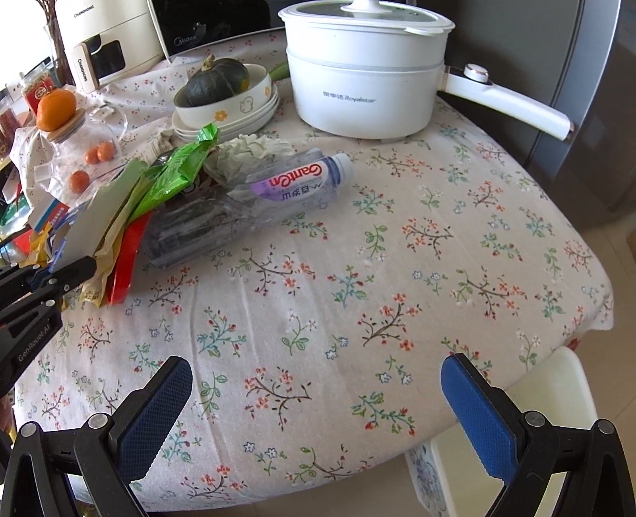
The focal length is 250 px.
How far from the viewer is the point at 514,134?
0.426m

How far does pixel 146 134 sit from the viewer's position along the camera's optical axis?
430mm

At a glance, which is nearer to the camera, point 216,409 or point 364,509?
point 216,409

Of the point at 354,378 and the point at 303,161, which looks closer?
the point at 354,378

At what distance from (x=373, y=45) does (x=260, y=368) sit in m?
0.341

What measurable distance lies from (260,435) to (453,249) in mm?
252

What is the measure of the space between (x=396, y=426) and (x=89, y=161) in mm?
622

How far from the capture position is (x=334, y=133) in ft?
1.191

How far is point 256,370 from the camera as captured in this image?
225 mm

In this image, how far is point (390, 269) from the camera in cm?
26.7

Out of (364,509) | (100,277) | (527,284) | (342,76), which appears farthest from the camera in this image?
(364,509)

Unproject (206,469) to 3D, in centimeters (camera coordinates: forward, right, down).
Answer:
(17.9, -9.1, 16.5)

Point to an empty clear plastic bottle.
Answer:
(254, 199)

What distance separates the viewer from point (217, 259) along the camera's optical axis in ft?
0.934

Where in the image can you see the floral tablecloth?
(357,278)

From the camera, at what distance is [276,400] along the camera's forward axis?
0.211 m

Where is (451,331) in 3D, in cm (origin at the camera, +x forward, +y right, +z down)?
(23.1, 11.8, 5.6)

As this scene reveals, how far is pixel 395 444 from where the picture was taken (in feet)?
0.613

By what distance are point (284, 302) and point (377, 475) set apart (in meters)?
0.395
